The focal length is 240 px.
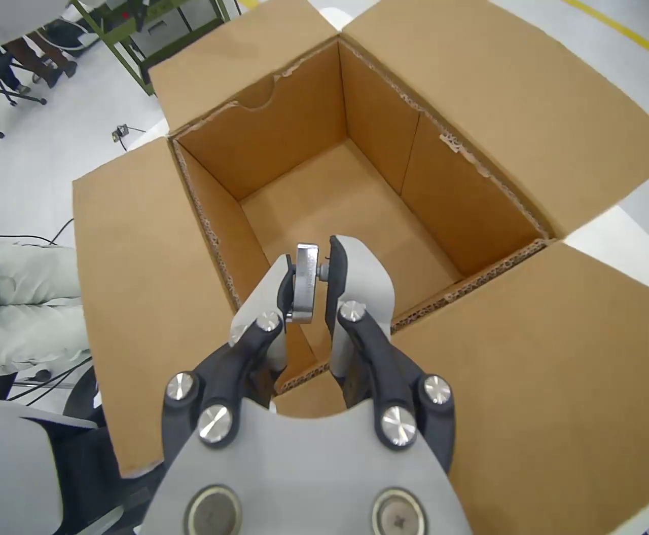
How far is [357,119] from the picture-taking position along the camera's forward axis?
1.095ft

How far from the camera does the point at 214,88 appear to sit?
0.276 metres

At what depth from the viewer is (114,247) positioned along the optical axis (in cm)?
22.2

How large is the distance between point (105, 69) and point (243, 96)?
8.372 feet

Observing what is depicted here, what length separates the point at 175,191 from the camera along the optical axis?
0.239 m

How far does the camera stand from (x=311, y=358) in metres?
0.295

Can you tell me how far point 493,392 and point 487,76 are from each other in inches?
9.60

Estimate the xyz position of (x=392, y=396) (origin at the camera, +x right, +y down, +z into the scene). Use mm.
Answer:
(20, 37, 63)

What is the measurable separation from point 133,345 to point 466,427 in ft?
0.797

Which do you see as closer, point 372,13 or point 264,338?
point 264,338

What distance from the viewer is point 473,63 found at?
0.197 metres

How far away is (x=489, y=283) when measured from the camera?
15.8 centimetres

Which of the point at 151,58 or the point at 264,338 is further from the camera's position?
the point at 151,58

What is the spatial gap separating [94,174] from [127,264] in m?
0.138

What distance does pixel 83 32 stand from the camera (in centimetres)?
186.2

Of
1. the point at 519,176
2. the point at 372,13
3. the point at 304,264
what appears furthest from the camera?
the point at 372,13

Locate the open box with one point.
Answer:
(377, 126)

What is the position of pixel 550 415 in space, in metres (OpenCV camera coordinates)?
(0.134, 0.090, 0.125)
